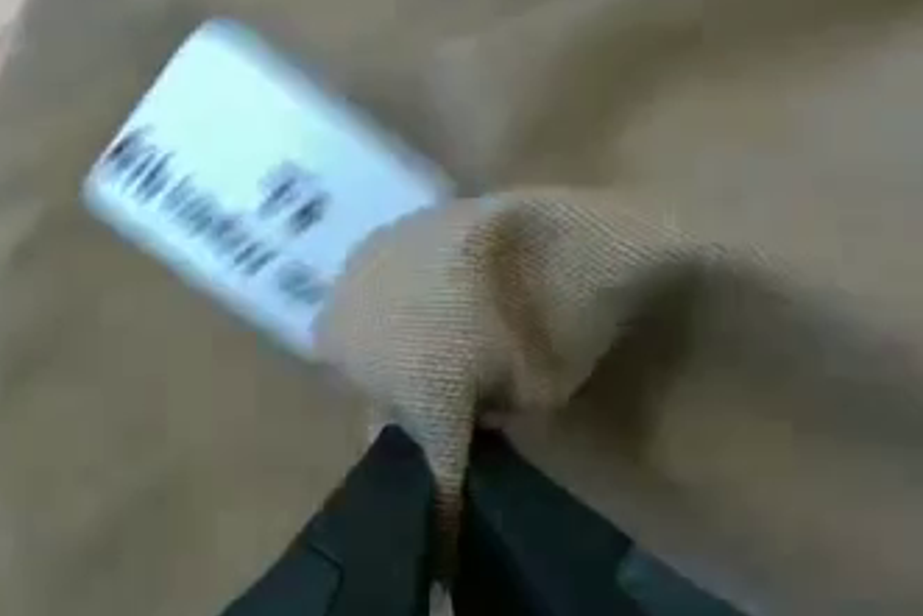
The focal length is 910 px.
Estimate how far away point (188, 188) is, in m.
0.14
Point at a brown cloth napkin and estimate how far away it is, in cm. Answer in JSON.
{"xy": [832, 23], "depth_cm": 15.5}
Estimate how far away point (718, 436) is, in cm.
15.2
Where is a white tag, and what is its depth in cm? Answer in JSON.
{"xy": [249, 176], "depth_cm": 14.5}
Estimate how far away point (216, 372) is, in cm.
15.0
